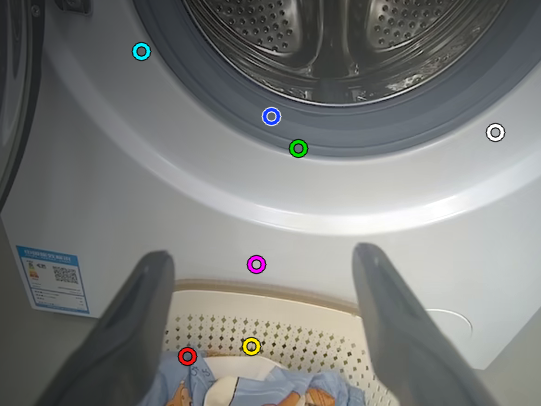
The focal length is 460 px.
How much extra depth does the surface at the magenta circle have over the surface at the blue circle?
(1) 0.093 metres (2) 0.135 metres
(1)
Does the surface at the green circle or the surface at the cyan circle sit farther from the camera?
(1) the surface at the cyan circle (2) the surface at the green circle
(2)
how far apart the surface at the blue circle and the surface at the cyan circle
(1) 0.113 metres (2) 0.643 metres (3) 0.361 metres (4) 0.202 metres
(1)
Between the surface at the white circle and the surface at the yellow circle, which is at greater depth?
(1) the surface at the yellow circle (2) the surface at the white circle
(1)
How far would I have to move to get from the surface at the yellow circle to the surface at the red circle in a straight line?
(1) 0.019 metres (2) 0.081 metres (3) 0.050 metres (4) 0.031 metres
(2)
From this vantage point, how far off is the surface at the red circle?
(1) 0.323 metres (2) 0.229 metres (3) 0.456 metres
(3)
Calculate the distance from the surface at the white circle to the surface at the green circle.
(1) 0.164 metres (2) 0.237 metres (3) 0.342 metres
(1)
